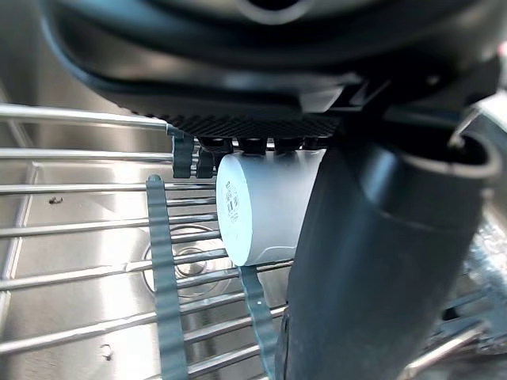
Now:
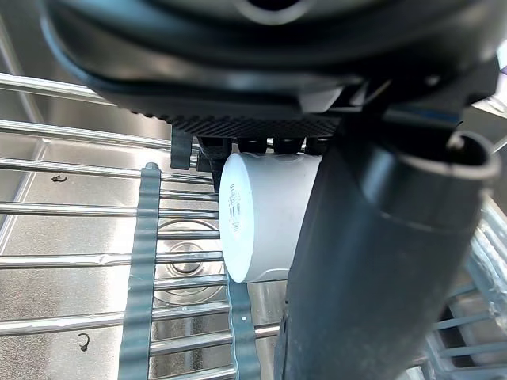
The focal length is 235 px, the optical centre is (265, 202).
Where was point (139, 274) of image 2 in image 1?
[160, 276]
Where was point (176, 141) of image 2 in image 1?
[176, 153]
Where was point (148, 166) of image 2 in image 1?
[151, 178]
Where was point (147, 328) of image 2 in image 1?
[178, 321]
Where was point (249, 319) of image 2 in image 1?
[264, 302]
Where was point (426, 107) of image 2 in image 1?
on the gripper
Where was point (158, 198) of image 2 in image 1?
[166, 206]
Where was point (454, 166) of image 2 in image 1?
on the gripper
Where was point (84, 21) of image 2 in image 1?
on the gripper
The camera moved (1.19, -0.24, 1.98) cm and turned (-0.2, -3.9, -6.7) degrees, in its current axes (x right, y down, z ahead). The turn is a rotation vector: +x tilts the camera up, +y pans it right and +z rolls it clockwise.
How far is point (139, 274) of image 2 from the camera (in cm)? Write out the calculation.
Match in image 1: (160, 276)
Lens distortion: small
Corrected for the turn = (160, 276) rotated by (0.2, 3.9, 6.7) degrees = (171, 262)
Shift in x = 171 - 139 = 32 px
Pixels from centre = 171 - 265 = -94 px
Depth = (focal length * move right - pixels from centre * move ahead) / shift = (235 * 1.19 - (-94) * 1.98) / 32 = (279.65 - (-186.12)) / 32 = 465.77 / 32 = 14.6 cm
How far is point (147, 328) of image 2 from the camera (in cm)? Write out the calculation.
Match in image 1: (178, 321)
Lens distortion: small
Corrected for the turn = (178, 321) rotated by (0.2, 3.9, 6.7) degrees = (183, 307)
Shift in x = 183 - 147 = 36 px
Pixels from centre = 183 - 265 = -82 px
Depth = (focal length * move right - pixels from centre * move ahead) / shift = (235 * 1.19 - (-82) * 1.98) / 36 = (279.65 - (-162.36)) / 36 = 442.01 / 36 = 12.3 cm
